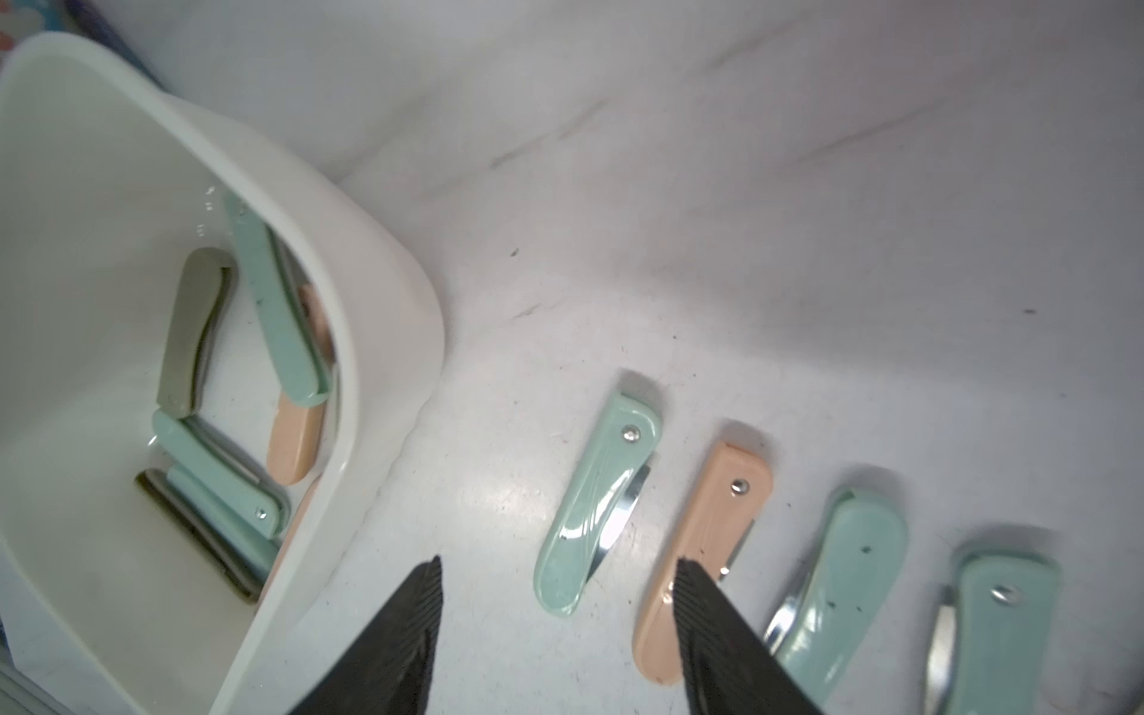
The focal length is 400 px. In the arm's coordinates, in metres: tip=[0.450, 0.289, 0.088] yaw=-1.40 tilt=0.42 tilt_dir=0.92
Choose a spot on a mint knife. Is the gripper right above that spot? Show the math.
Mint knife: at (593, 494)
Going straight down, the gripper lands at: (604, 475)
Error right in the image ≈ -0.004 m
Error up in the image ≈ -0.008 m
Image right, in the arm's axes = (cos(yaw), sin(yaw)) = (cos(-1.40), sin(-1.40)) = (0.170, -0.985)
Image up, in the arm's axes = (-sin(yaw), cos(yaw)) = (0.985, 0.170)
Move = error right * image right + error up * image up = -0.004 * (0.170, -0.985) + (-0.008) * (0.985, 0.170) = (-0.009, 0.003) m
New position = tip + move = (0.450, 0.289) + (-0.009, 0.003) = (0.441, 0.292) m
Distance to move = sqrt((-0.009)^2 + 0.003^2) = 0.009 m
Lined up (within 0.02 m)? 0.009 < 0.02, so yes
